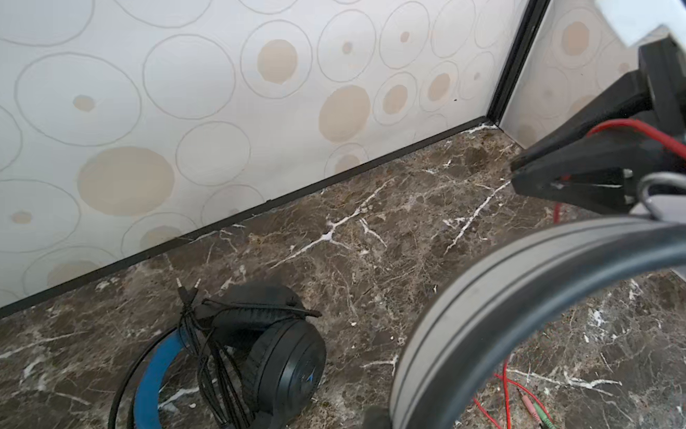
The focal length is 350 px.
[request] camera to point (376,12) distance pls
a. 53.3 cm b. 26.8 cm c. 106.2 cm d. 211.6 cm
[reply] a.
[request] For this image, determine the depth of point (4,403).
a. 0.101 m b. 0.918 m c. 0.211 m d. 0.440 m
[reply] d.
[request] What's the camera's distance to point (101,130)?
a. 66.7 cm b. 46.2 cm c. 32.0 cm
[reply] b.
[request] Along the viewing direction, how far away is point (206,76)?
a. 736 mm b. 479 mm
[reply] b.
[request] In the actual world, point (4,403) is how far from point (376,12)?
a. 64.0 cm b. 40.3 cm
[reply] a.
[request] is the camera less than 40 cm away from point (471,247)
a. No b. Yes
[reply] a.
